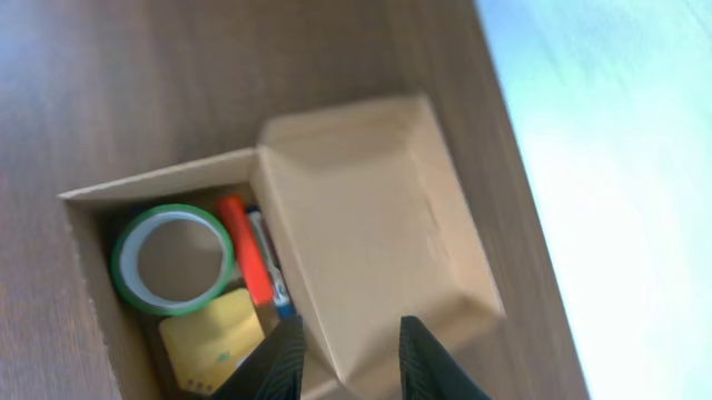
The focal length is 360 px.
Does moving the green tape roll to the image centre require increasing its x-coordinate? yes
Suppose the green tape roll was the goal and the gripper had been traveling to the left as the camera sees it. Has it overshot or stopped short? stopped short
